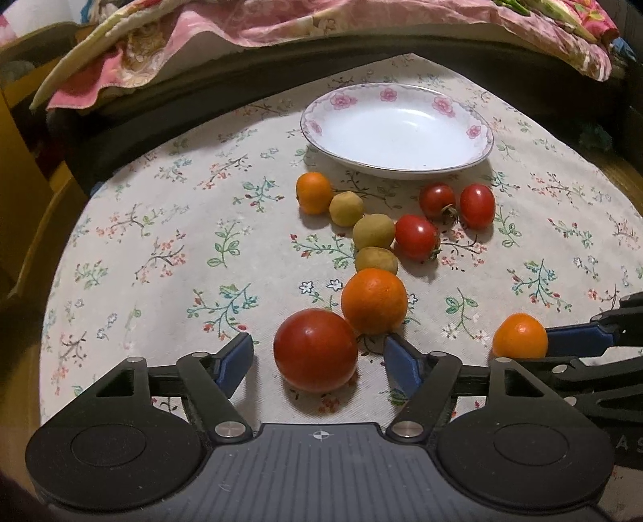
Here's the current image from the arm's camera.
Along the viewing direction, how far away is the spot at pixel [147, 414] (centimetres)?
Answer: 6.0 cm
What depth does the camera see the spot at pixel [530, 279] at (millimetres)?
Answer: 178 mm
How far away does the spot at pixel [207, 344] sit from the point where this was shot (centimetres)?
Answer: 17.2 cm
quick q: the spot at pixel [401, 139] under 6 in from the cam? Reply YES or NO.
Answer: NO
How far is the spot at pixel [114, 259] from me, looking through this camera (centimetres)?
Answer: 21.9 cm
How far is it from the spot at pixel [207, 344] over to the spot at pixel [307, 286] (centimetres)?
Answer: 7.3 cm
